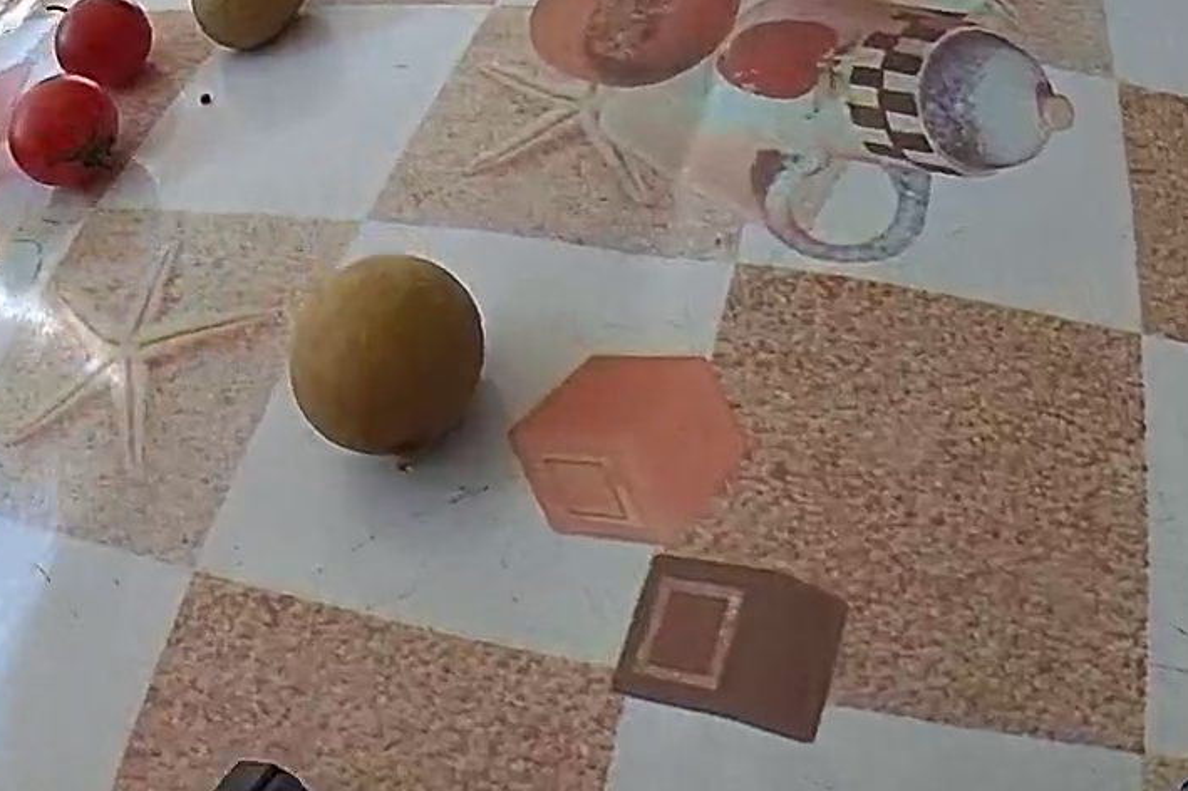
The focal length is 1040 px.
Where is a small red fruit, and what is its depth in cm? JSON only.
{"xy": [61, 128], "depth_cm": 16.0}
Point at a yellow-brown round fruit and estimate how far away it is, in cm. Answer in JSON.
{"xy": [387, 347], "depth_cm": 12.4}
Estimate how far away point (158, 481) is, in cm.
13.6
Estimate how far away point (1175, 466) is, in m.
0.138
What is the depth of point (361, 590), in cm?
12.8
